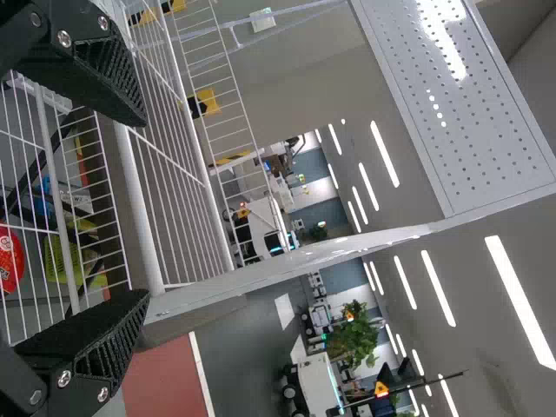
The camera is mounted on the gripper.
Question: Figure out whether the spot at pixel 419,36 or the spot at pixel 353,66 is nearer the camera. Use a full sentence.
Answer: Between the spot at pixel 419,36 and the spot at pixel 353,66, the nearer to the camera turns out to be the spot at pixel 419,36.

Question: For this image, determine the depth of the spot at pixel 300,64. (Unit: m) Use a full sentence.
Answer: In camera coordinates, the spot at pixel 300,64 has a depth of 1.71 meters.

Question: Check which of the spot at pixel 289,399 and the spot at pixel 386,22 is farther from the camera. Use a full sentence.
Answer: Comparing the spot at pixel 289,399 with the spot at pixel 386,22, the object at greater depth is the spot at pixel 289,399.

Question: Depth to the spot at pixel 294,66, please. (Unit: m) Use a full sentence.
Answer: Measured from the camera, the spot at pixel 294,66 is 1.71 meters away.

